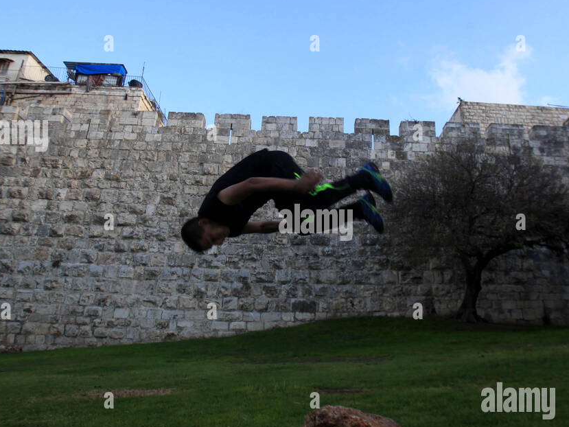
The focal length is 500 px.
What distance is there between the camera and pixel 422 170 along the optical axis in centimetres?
1515

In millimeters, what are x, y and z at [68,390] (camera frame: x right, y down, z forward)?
(-3369, 2789, 7862)

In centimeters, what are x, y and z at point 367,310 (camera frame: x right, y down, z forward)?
(258, 301, 1517)

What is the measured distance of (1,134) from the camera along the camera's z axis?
18.2 metres

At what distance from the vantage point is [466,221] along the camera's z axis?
1352cm

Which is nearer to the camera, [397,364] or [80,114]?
[397,364]

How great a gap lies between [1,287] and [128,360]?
659 centimetres

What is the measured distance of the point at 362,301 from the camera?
50.1ft

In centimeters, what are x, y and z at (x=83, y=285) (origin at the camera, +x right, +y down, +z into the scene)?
(-619, 224, 1574)

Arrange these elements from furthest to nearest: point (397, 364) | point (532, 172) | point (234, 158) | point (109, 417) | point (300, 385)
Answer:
point (234, 158)
point (532, 172)
point (397, 364)
point (300, 385)
point (109, 417)

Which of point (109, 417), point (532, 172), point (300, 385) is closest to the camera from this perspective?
point (109, 417)

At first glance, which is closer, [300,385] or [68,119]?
[300,385]

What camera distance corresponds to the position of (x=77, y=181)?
678 inches

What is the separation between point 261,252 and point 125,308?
4.45 m

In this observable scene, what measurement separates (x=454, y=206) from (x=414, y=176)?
1898mm

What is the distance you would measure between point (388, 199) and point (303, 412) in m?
3.02

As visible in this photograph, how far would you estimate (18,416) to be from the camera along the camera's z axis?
240 inches

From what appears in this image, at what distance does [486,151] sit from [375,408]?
13311 millimetres

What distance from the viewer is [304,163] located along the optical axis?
16888mm

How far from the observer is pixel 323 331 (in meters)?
13.9

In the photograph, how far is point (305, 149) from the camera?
17.2m

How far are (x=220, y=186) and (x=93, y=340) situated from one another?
41.5ft

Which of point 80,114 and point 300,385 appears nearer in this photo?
point 300,385
